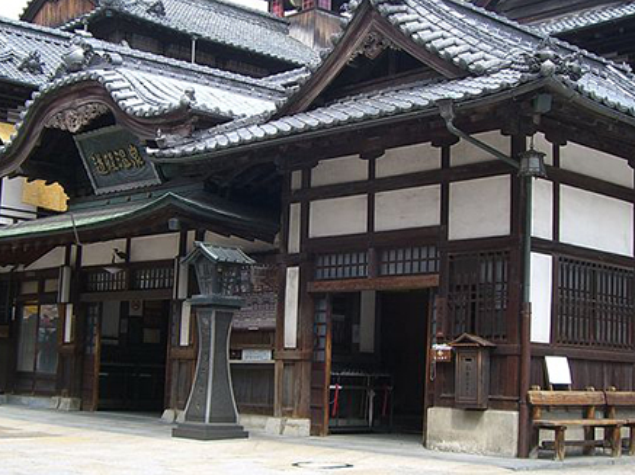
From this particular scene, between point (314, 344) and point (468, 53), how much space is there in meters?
5.40

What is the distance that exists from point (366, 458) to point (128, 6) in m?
19.4

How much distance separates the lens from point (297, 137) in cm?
1507

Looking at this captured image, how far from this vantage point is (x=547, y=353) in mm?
13991

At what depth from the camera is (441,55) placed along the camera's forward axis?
14.6 meters

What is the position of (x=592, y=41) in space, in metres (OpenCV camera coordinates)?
(6.14, -4.38, 22.47)

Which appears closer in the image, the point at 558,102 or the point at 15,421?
the point at 558,102

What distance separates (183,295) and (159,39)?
13.6 m

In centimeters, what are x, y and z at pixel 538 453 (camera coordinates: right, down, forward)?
(300, 294, 1366)

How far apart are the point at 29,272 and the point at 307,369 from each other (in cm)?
1016

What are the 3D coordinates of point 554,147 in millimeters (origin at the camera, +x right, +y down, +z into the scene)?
(3407, -1296, 14464)

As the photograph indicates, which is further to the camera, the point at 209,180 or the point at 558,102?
the point at 209,180

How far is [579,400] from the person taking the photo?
13837 millimetres

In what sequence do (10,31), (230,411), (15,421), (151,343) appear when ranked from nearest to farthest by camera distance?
1. (230,411)
2. (15,421)
3. (151,343)
4. (10,31)

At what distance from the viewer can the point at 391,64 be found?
53.7 ft

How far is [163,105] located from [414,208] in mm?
5296

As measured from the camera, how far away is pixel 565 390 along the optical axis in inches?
561

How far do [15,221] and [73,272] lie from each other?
14.8 feet

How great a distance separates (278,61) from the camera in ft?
108

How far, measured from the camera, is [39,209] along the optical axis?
26363 mm

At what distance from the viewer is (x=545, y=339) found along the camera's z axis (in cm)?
1399

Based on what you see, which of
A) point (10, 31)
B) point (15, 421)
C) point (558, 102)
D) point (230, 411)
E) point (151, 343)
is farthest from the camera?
point (10, 31)

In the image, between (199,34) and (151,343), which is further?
(199,34)
